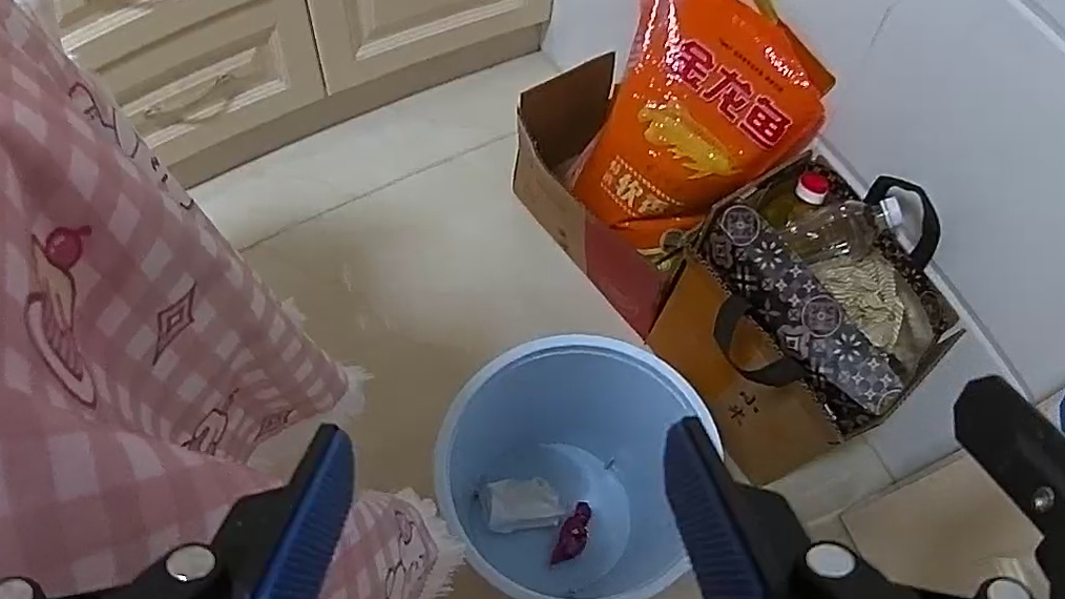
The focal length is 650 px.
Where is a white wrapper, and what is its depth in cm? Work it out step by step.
Position in the image: (519, 501)
Endpoints: (482, 509), (559, 498)
Apparent size = sqrt((559 - 482)^2 + (509 - 498)^2) = 78 px
Actual size ≈ 9.1 cm
Distance = focal length * actual size / apparent size = 650 * 9.1 / 78 = 75.8 cm
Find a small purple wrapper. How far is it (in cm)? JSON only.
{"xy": [571, 531], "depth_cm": 69.9}
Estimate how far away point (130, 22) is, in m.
0.680
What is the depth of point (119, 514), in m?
0.110
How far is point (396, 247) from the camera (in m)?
0.943
